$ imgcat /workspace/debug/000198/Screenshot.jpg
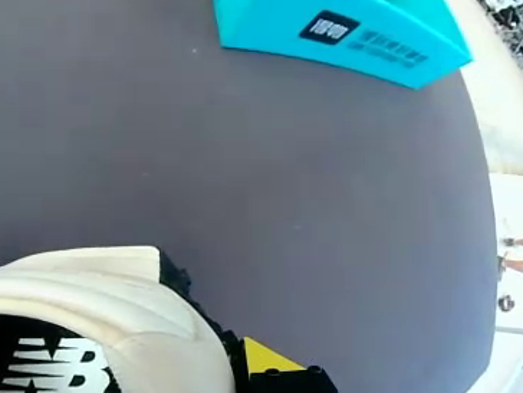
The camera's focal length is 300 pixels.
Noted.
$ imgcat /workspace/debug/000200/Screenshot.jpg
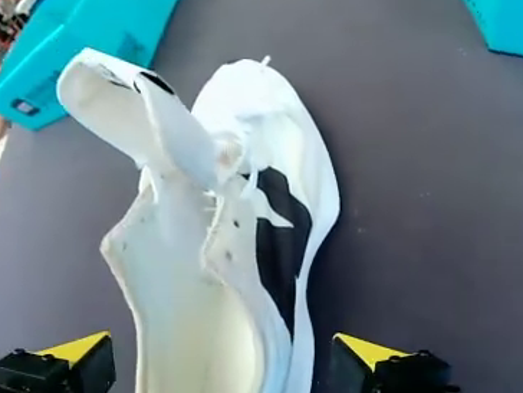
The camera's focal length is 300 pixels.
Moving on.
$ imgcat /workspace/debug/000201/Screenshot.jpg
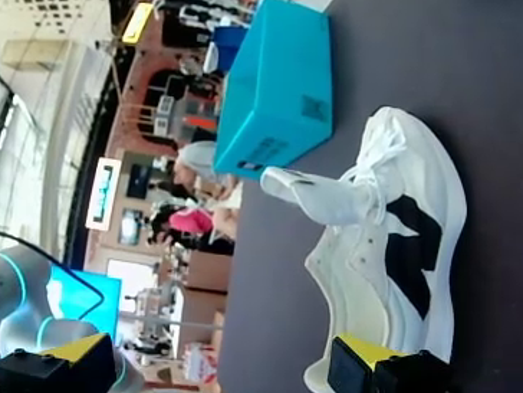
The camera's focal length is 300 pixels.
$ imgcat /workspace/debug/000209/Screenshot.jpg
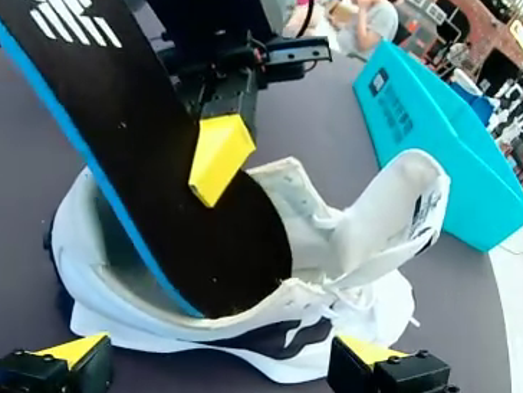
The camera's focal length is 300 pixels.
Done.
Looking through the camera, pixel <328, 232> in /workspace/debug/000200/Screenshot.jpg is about 0.215 metres away.
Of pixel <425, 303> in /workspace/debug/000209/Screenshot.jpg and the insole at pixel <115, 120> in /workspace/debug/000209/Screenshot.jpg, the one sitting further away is pixel <425, 303> in /workspace/debug/000209/Screenshot.jpg.
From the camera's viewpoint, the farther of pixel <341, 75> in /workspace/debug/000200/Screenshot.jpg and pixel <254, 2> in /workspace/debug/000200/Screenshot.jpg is pixel <254, 2> in /workspace/debug/000200/Screenshot.jpg.
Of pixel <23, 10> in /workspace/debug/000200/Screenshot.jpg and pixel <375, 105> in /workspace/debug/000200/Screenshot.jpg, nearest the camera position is pixel <375, 105> in /workspace/debug/000200/Screenshot.jpg.
